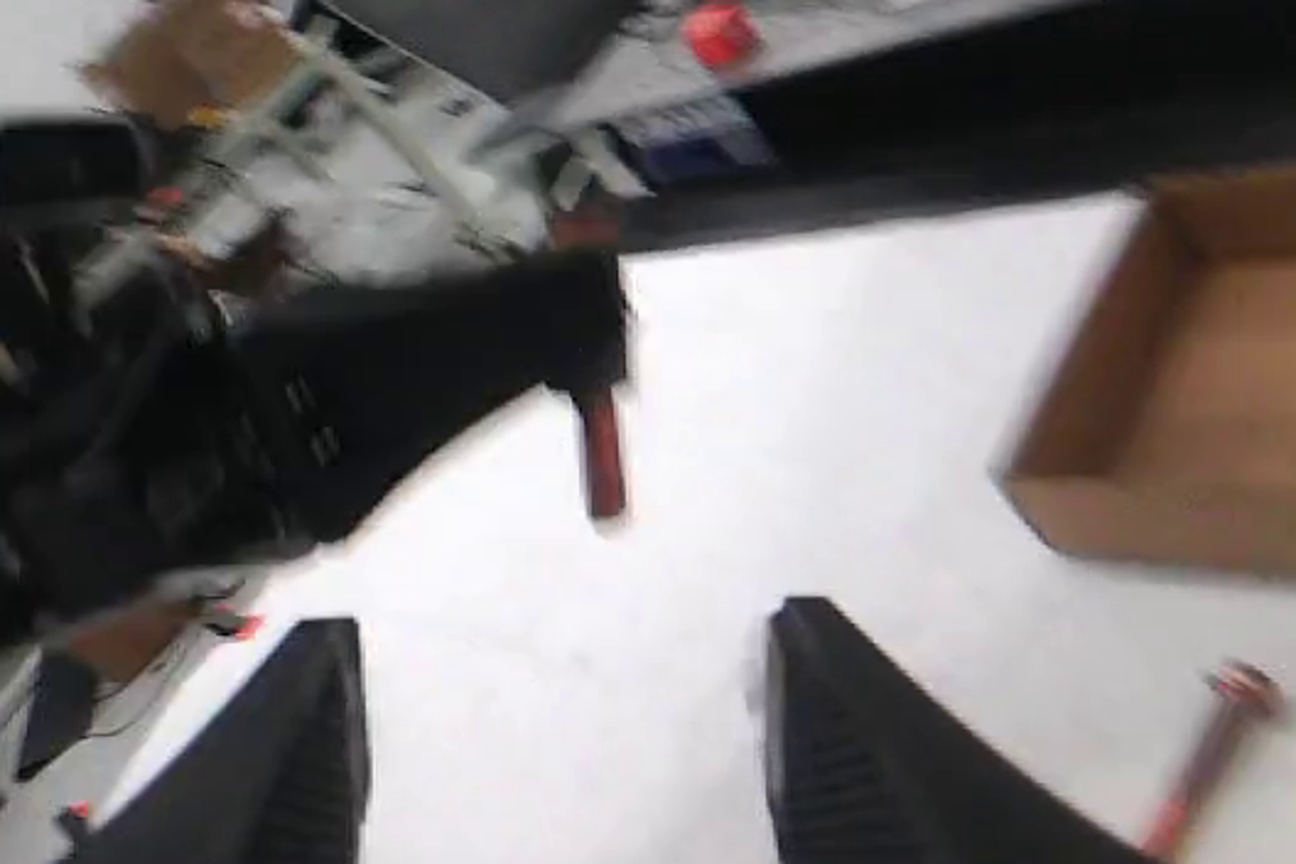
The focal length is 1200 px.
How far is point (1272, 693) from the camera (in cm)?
34.2
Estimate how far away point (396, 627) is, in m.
0.602
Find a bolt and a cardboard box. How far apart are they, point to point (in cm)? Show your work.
Bolt: at (1245, 693), depth ≈ 34.6 cm
Cardboard box: at (1174, 438), depth ≈ 40.9 cm
Offset across the image ≈ 6.8 cm
Depth offset = 40.9 - 34.6 = 6.3 cm
Total distance = √(offset across the image² + depth offset²) = √(6.8² + 6.3²) = 9.3 cm
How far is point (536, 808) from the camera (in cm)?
47.3
